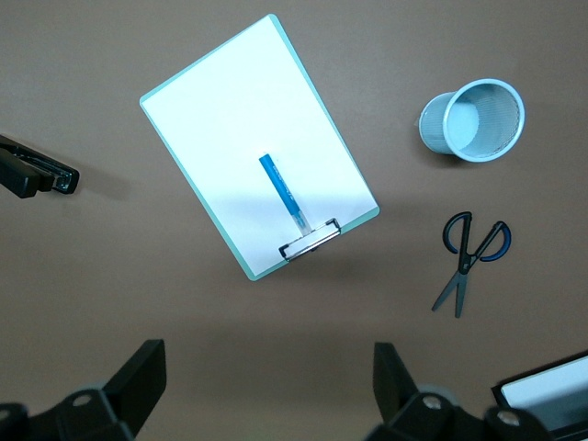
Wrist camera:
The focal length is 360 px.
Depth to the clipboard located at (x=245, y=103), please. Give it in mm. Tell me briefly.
The clipboard located at (x=245, y=103) has a depth from the camera of 491 mm.
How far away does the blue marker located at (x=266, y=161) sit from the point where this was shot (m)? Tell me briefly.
The depth of the blue marker located at (x=266, y=161) is 0.494 m.
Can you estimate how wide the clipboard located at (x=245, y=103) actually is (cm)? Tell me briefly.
To fit around the clipboard located at (x=245, y=103), the fingers should spread 22.0 cm.
